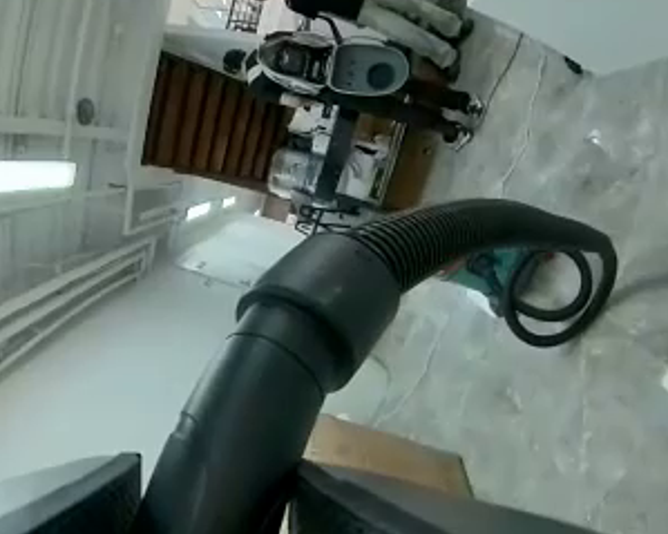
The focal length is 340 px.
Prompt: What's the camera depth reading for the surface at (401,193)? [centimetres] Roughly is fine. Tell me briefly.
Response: The camera is 301 cm from the surface at (401,193).

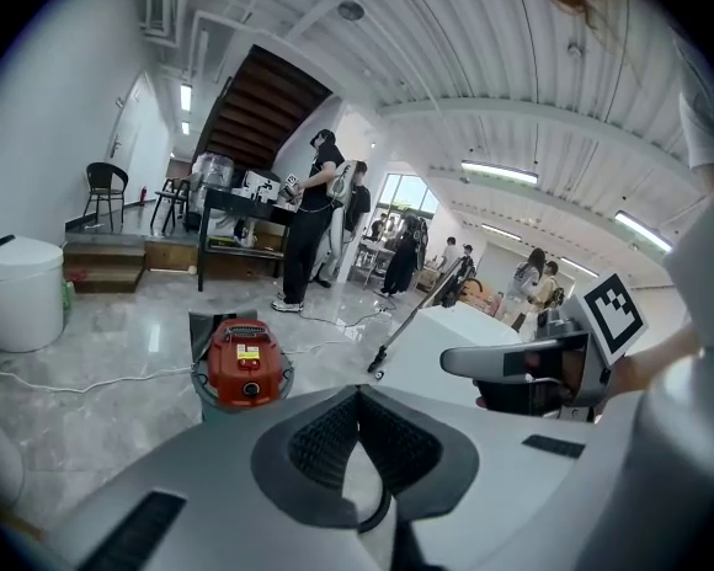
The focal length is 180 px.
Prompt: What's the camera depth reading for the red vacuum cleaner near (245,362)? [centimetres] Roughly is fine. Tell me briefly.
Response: The camera is 42 cm from the red vacuum cleaner near (245,362).

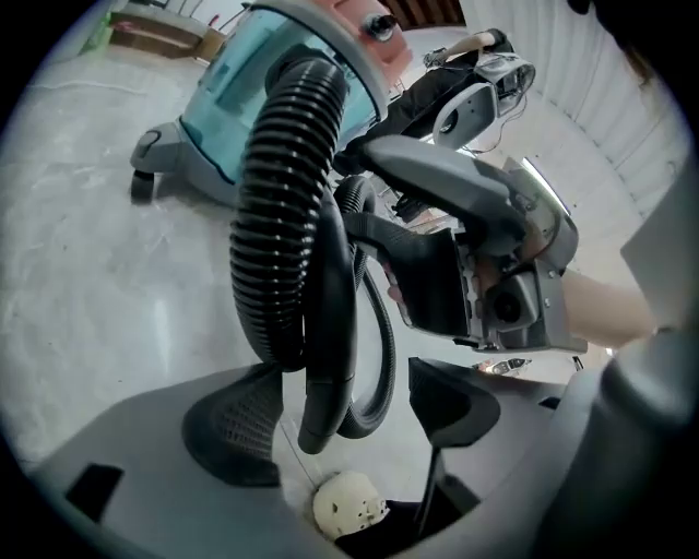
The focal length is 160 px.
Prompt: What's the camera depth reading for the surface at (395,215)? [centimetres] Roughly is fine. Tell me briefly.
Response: The camera is 302 cm from the surface at (395,215).

